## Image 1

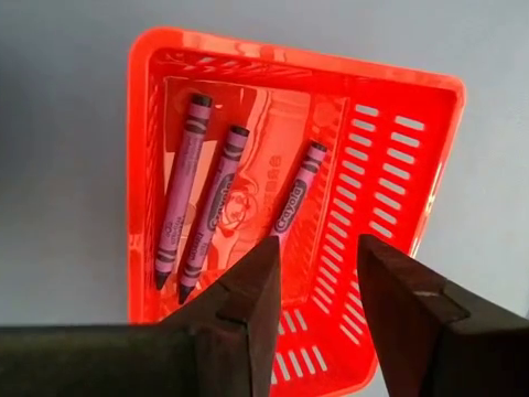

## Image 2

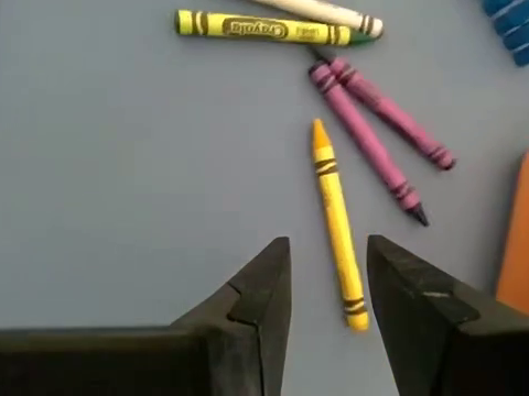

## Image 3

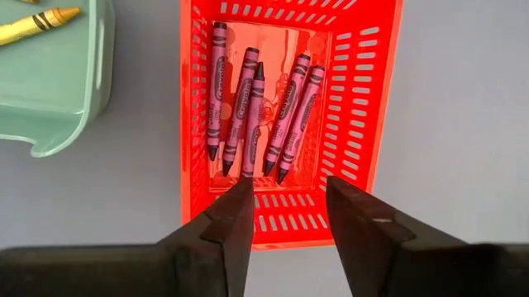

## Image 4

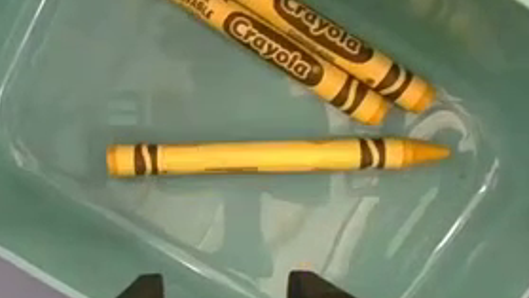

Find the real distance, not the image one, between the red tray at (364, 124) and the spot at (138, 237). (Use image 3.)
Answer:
180 mm
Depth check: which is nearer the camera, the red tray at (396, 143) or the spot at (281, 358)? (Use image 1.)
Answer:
The red tray at (396, 143)
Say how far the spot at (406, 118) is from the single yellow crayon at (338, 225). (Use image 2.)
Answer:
64 mm
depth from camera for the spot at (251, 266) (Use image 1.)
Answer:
83 mm
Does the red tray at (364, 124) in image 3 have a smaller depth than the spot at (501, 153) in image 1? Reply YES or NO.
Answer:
YES
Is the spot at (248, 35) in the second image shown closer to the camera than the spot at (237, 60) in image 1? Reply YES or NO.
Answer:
NO
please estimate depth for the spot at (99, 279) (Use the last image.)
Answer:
155 mm
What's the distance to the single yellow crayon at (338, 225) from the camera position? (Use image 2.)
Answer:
152 mm
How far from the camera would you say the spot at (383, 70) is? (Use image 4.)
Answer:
169 mm
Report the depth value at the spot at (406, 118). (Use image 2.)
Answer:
168 mm
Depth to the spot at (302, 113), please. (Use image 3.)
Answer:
194 mm
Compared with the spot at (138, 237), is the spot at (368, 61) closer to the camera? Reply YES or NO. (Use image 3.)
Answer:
YES
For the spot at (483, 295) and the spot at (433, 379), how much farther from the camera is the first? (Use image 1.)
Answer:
231 mm
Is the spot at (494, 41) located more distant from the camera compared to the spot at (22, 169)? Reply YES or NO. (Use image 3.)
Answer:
YES
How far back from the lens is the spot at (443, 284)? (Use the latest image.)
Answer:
182 mm
